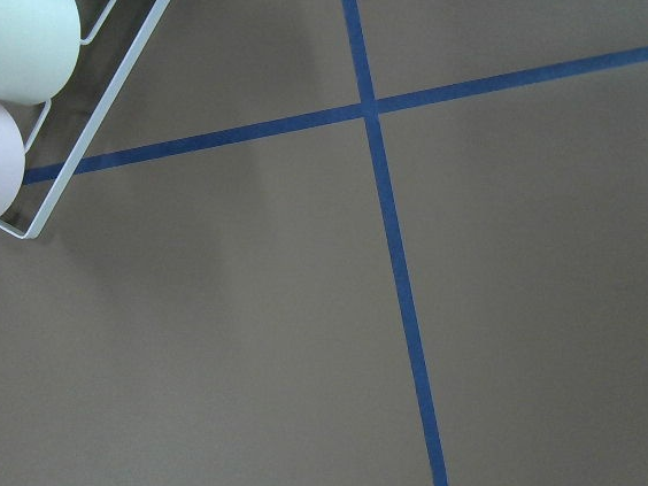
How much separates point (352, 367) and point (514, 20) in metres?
0.258

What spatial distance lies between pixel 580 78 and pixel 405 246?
162 mm

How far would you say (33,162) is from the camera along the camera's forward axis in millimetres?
364

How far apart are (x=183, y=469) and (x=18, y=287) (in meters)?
0.170

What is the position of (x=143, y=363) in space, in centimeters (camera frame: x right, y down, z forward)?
(-12.5, 8.3, 36.6)

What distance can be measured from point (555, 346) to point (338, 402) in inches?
5.98

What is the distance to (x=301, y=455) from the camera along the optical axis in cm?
36.5

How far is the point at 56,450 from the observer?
0.366 meters

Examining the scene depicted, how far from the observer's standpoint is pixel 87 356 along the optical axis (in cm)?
36.6

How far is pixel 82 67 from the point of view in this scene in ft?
1.191

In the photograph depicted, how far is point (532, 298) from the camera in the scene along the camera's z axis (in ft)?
1.190

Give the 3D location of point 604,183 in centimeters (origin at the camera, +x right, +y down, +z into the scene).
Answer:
(18.8, -4.0, 36.1)

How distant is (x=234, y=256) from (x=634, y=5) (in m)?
0.317

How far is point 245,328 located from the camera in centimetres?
36.5

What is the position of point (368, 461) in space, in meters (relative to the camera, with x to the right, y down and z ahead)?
(0.030, 0.150, 0.364)

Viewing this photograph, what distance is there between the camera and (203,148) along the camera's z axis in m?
0.364

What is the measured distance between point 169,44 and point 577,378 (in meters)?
0.357

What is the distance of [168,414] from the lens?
1.200 feet
